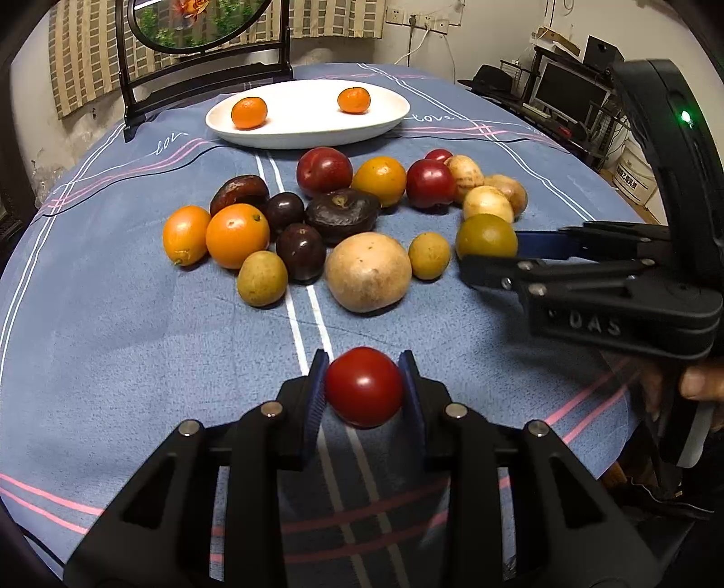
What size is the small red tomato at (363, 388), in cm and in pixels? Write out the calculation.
Physical size ≈ 2.9 cm
Endpoints: (333, 410), (396, 365)
Apparent size = √((396 - 333)² + (410 - 365)²) = 77 px
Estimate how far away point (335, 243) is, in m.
0.167
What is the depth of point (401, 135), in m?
0.293
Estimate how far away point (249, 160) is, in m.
0.225
